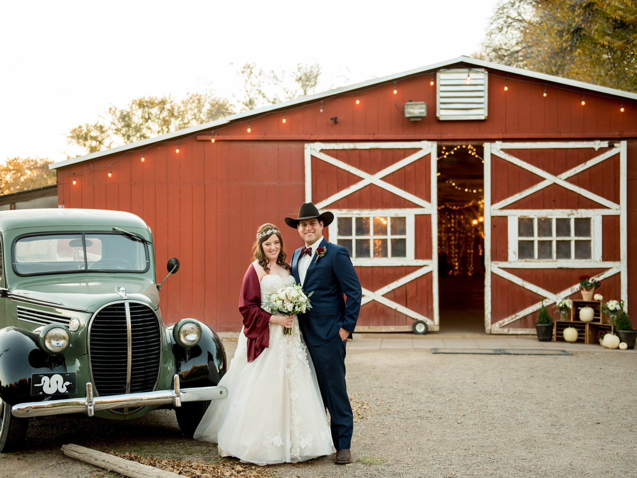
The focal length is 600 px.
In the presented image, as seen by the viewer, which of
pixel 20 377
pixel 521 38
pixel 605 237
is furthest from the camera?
pixel 521 38

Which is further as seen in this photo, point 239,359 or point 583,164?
point 583,164

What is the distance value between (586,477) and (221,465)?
248 centimetres

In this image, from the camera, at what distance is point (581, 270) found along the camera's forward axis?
33.8ft

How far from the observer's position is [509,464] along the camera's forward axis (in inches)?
168

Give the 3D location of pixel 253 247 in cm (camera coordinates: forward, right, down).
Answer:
(480, -51, 7)

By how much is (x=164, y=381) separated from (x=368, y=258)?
20.5ft

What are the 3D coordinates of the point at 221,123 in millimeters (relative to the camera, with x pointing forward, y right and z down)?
(10528, -1686, -2011)

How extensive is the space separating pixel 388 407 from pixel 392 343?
3.75 meters

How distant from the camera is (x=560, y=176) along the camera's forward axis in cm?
1041

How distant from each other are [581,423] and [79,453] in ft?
13.8

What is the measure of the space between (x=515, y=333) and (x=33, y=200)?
11196 millimetres

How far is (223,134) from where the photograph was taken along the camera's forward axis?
35.2 feet

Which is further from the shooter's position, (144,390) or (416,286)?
(416,286)

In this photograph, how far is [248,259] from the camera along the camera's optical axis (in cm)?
1065

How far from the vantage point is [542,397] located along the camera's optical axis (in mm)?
6333

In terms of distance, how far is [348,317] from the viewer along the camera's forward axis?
434cm

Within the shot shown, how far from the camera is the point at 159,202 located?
10787mm

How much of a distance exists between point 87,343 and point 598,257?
8668mm

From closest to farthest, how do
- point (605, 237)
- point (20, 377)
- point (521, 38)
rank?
point (20, 377) < point (605, 237) < point (521, 38)

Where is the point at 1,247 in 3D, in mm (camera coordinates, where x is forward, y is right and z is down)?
(5514, -2878, 74)

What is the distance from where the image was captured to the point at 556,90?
10.3m

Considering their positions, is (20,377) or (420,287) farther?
(420,287)
